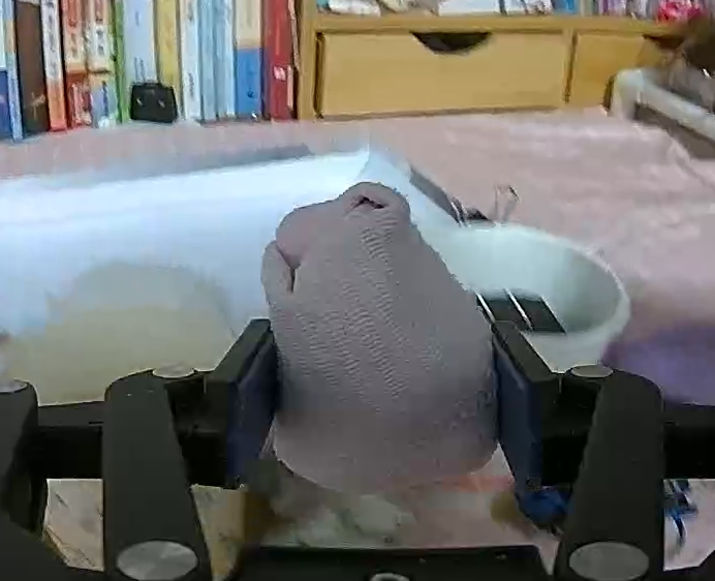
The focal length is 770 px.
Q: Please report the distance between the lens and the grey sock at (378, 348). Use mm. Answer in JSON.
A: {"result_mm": 124}
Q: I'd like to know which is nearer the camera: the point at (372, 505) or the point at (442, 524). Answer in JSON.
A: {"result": "point at (372, 505)"}
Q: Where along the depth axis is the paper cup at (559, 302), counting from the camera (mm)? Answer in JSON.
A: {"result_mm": 279}
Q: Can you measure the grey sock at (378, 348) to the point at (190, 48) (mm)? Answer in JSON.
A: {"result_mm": 544}
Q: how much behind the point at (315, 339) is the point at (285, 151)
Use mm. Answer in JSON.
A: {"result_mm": 360}
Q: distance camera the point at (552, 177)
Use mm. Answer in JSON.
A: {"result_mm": 543}
